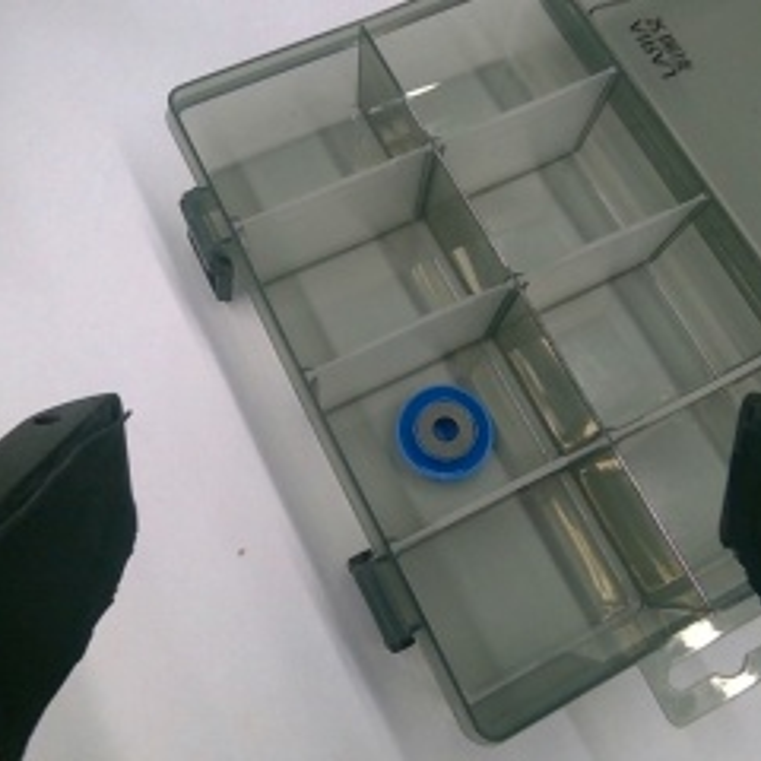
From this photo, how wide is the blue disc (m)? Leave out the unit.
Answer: 0.029
